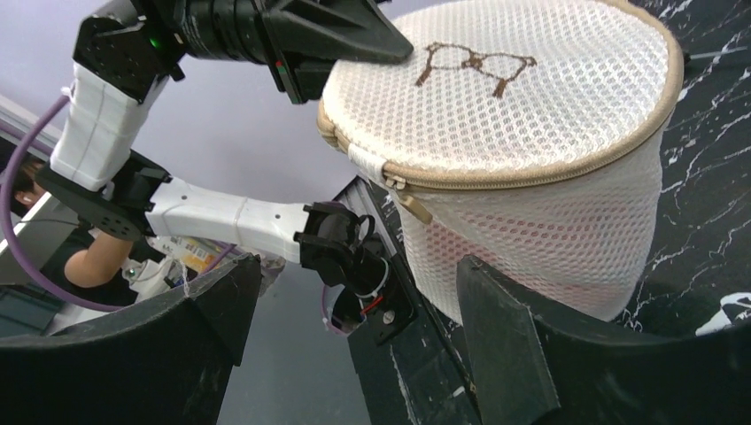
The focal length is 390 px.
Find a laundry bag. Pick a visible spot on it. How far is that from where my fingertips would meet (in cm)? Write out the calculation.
Where the fingertips would meet: pixel (355, 262), depth ≈ 14.9 cm
Laundry bag: pixel (504, 130), depth ≈ 15.4 cm
Forward = object depth - fingertip depth = 15.4 - 14.9 = 0.5 cm
Right of the fingertips ≈ 5.9 cm
Down from the fingertips ≈ -5.2 cm
Straight-line distance = √(forward² + right² + down²) = √(0.5² + 5.9² + (-5.2)²) = 7.9 cm
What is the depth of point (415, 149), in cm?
15.6
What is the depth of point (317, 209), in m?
0.491
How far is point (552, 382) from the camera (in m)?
0.071
